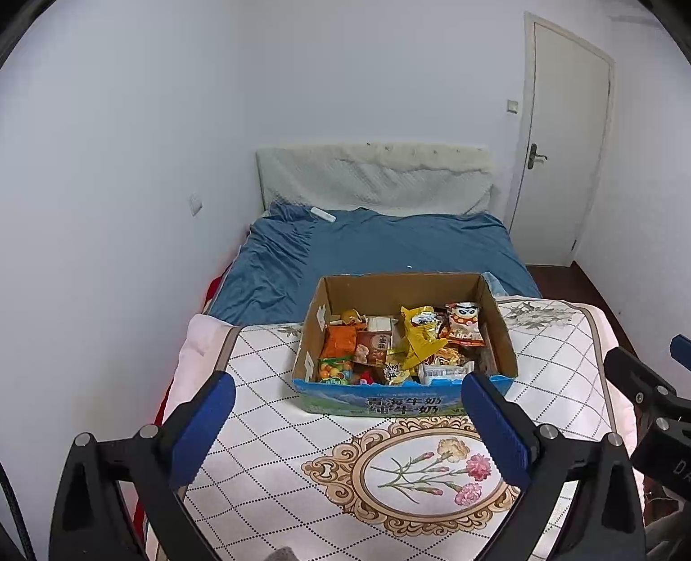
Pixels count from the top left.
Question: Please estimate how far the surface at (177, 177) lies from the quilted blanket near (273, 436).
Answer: 91.7 centimetres

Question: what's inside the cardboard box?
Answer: a bunch of packaged snacks

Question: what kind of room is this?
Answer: looks like a bedroom

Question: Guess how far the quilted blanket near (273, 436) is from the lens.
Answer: 37.8 centimetres

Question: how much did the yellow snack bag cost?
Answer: can't tell from the photo

